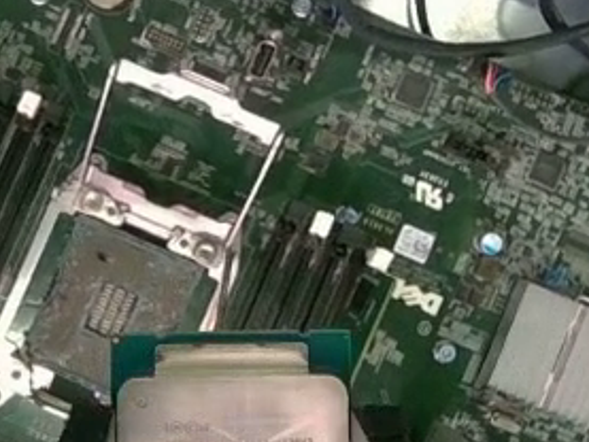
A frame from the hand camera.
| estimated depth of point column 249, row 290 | 31.9cm. |
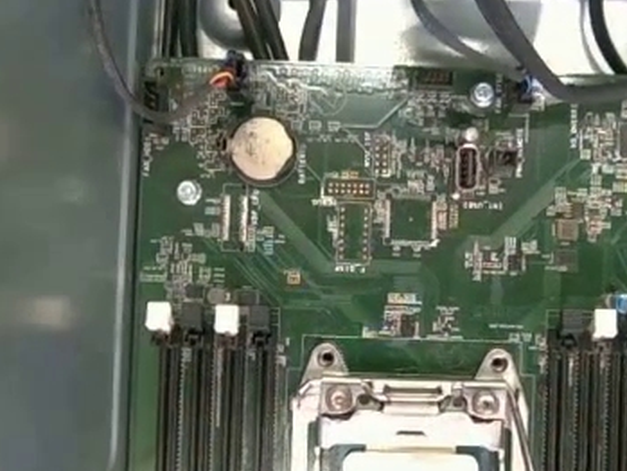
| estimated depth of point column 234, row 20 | 25.6cm. |
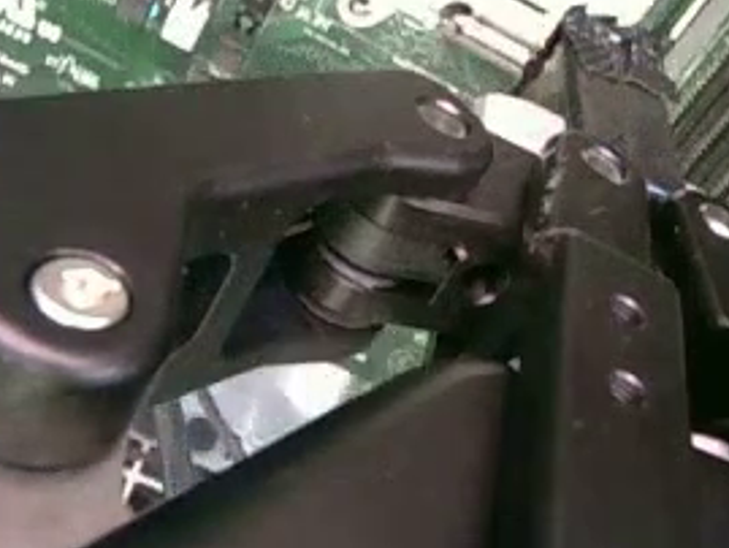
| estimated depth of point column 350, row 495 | 7.2cm. |
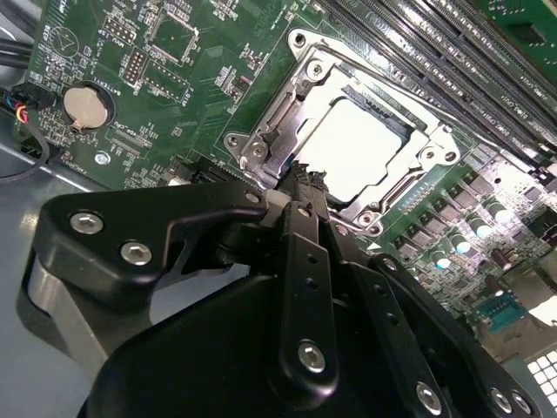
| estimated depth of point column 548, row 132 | 16.2cm. |
